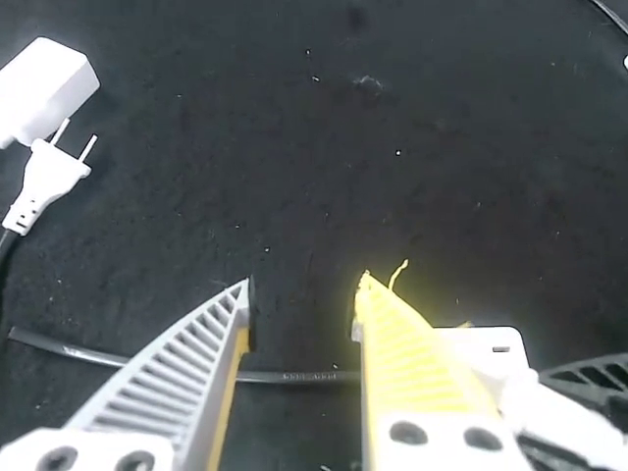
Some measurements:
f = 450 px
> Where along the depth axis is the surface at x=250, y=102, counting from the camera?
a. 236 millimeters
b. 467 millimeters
a
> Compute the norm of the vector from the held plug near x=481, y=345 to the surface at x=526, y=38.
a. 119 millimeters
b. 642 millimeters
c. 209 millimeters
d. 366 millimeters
c
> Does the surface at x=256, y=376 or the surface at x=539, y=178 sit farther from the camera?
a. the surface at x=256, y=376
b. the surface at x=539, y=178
b
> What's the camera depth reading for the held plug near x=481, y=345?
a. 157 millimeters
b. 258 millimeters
a
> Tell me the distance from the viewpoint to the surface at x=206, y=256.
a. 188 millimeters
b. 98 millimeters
a
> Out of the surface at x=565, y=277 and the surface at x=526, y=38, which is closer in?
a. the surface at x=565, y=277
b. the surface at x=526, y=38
a
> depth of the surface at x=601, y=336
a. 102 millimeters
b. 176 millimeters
b
